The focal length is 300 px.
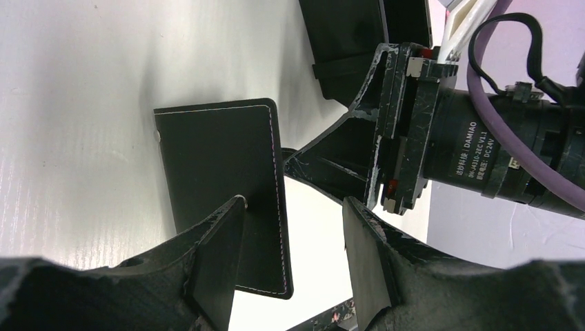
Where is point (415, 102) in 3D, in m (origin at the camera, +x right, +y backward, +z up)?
(0.061, -0.152, 0.033)

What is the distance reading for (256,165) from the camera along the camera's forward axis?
0.144 meters

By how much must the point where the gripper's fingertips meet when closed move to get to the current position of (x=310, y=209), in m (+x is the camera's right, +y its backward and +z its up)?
(0.016, -0.152, -0.025)

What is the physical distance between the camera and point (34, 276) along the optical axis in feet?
0.110

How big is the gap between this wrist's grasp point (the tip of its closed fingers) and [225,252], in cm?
4.9

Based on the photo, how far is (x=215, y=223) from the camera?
0.347ft

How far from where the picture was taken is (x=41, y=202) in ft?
0.461

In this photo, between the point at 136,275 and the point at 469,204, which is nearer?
the point at 136,275

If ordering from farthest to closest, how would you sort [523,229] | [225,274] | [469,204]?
1. [469,204]
2. [523,229]
3. [225,274]

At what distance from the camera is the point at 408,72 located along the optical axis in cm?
14.7

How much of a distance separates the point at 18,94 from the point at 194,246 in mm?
120

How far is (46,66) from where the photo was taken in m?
0.139

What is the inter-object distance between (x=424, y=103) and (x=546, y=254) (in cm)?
58.4

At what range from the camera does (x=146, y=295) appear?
0.169 ft

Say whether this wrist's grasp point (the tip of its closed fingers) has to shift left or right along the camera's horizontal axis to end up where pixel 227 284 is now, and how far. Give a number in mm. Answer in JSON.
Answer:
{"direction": "left", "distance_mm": 24}

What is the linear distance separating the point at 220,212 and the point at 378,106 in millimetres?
106

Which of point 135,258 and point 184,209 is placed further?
point 184,209

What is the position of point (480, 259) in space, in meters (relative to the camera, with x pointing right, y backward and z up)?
(0.379, -0.611, -0.193)

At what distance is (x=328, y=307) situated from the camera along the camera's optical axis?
1.103 feet

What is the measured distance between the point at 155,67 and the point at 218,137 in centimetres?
6.8

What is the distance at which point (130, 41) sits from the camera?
165 millimetres

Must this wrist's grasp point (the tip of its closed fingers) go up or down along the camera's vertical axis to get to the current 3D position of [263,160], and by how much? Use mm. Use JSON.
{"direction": "up", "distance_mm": 21}

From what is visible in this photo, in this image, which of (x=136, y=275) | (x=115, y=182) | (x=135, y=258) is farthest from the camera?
(x=115, y=182)

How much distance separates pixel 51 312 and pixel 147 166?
0.506 feet

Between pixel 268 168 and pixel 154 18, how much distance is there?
0.118 meters

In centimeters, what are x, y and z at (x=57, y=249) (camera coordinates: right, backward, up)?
(-11.9, -14.6, -4.1)

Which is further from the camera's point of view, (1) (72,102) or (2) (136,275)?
(1) (72,102)
